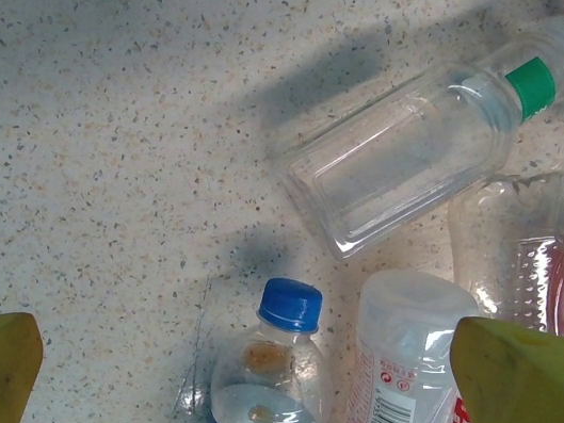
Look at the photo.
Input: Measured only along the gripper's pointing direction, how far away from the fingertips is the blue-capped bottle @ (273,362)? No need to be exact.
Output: 9 centimetres
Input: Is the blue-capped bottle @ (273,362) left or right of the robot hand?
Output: Right
